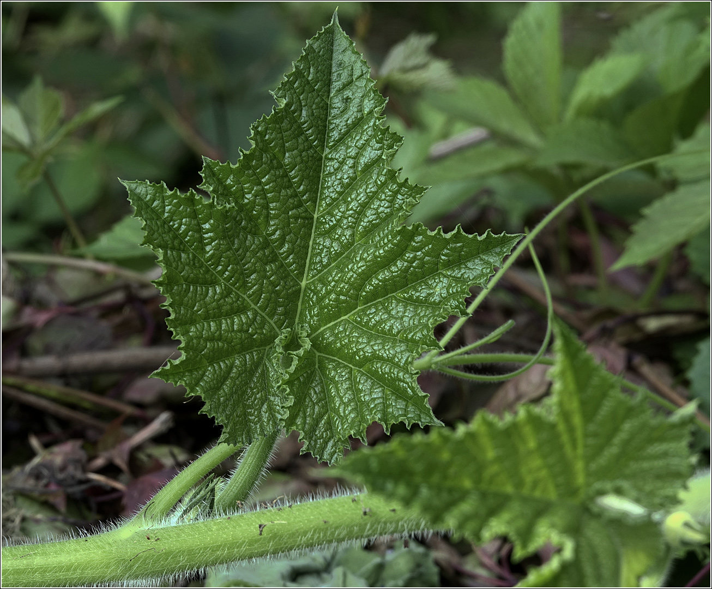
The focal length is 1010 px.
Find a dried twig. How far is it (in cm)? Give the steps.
Pixel: (94, 362)
Edge pixels: (4, 370), (179, 355)
Apparent span = sqrt((179 - 4)**2 + (370 - 355)**2) = 176 px
Real span ~ 6.5 cm
Depth = focal length * real span / apparent span = 1010 * 6.5 / 176 = 37.3 cm
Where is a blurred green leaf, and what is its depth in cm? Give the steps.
Pixel: (474, 162)
Edge pixels: (418, 175), (526, 152)
Apparent span = sqrt((526 - 418)**2 + (175 - 152)**2) = 110 px
Real span ~ 4.5 cm
Depth = focal length * real span / apparent span = 1010 * 4.5 / 110 = 41.3 cm
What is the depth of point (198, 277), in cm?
27.0
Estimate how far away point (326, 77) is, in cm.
27.3
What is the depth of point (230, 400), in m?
0.272
